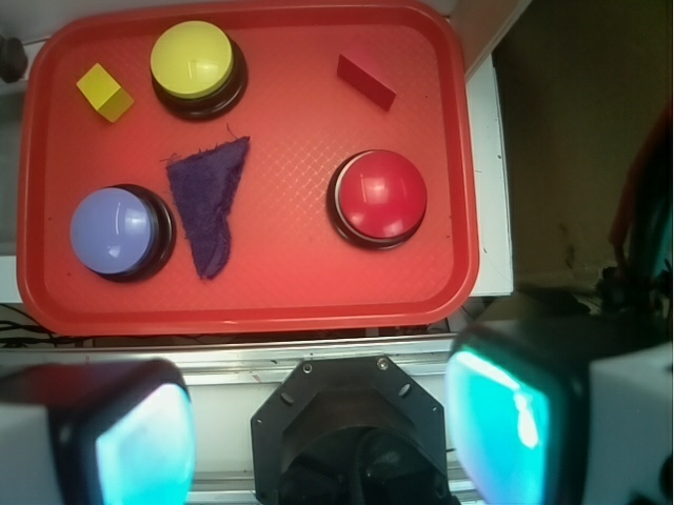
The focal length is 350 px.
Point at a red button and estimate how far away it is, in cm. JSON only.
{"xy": [380, 197], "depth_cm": 28.2}
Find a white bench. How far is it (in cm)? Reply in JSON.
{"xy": [489, 158], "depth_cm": 32.8}
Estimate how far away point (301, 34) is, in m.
0.326
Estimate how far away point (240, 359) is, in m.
0.299
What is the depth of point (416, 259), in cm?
31.4
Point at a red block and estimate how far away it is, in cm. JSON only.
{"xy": [367, 81], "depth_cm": 30.2}
